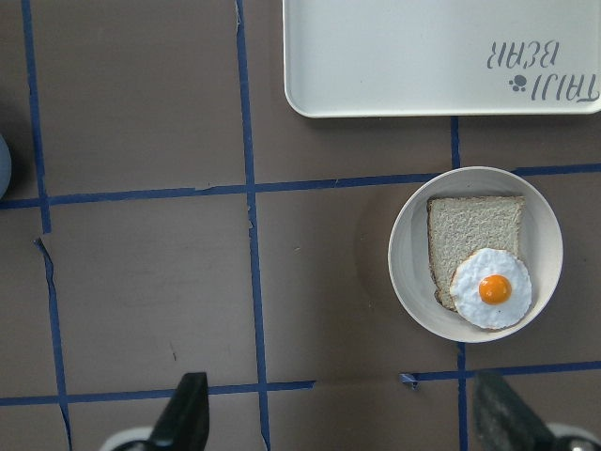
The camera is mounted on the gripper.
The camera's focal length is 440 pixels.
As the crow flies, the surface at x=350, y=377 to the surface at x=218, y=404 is 164 millimeters.
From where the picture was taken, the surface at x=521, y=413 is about 115 millimeters away.
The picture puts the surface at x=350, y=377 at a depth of 526 millimeters.
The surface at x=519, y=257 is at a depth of 512 millimeters.
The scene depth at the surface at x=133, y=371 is 523 millimeters.
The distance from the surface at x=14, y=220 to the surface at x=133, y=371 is 227 millimeters.
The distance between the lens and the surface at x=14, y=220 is 509 millimeters.
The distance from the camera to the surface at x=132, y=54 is 498 millimeters.
